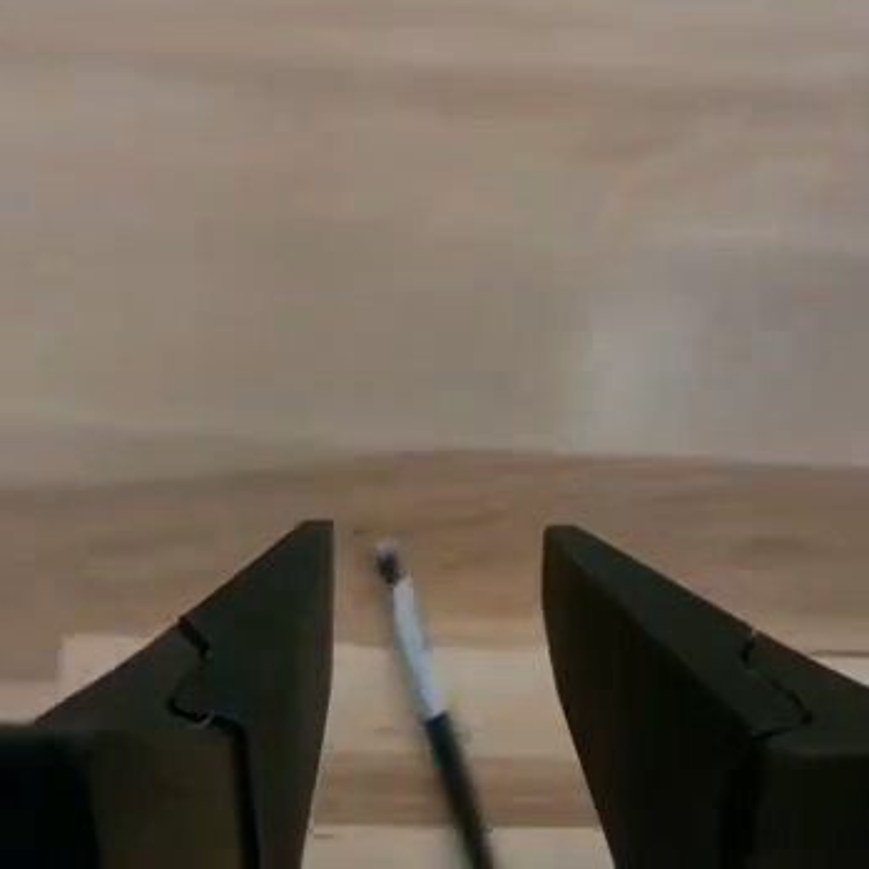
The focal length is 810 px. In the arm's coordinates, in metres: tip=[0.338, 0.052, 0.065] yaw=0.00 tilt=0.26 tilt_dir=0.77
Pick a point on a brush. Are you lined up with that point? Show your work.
Brush: at (422, 683)
Where the gripper would land: (353, 468)
Error right in the picture: about 0.016 m
Error up in the picture: about -0.052 m
Picture right, in the arm's axes = (cos(yaw), sin(yaw)) = (cos(0.00), sin(0.00)) = (1.000, 0.000)
Picture up, in the arm's axes = (-sin(yaw), cos(yaw)) = (0.000, 1.000)
Move = error right * picture right + error up * picture up = 0.016 * (1.000, 0.000) + (-0.052) * (0.000, 1.000) = (0.016, -0.052) m
Target = tip + move = (0.338, 0.052) + (0.016, -0.052) = (0.354, 0.000) m
Length of the move = sqrt(0.016^2 + (-0.052)^2) = 0.054 m
Lined up (within 0.02 m)? 0.054 >= 0.02, so no
